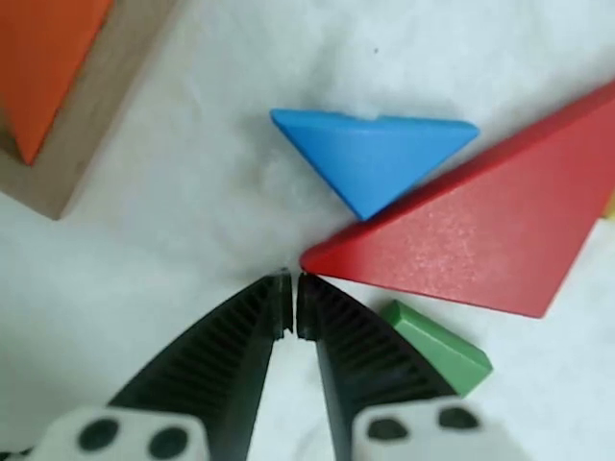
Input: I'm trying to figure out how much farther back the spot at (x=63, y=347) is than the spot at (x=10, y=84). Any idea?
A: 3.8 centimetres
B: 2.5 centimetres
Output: A
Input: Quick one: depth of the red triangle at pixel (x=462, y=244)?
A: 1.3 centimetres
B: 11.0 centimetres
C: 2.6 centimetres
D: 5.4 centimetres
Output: B
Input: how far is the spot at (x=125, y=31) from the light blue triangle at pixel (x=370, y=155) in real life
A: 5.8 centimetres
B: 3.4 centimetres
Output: A
